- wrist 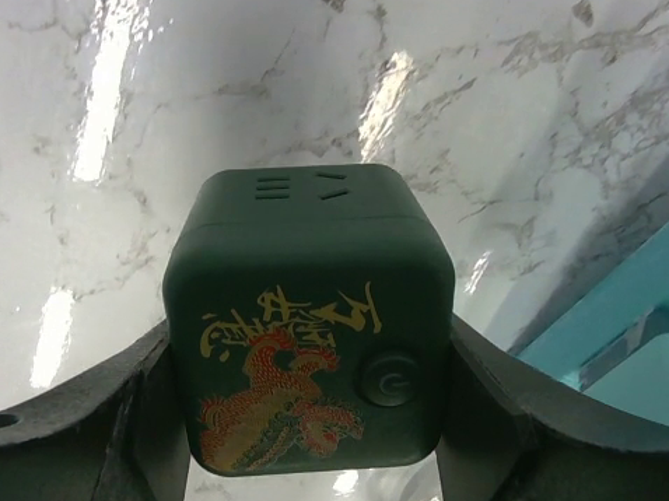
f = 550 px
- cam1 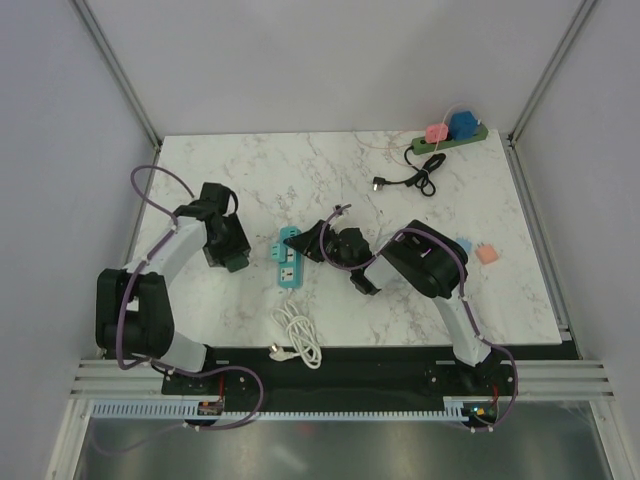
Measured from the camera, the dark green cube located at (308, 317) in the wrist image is 0.104 m away.
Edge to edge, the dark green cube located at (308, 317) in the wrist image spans 0.055 m.
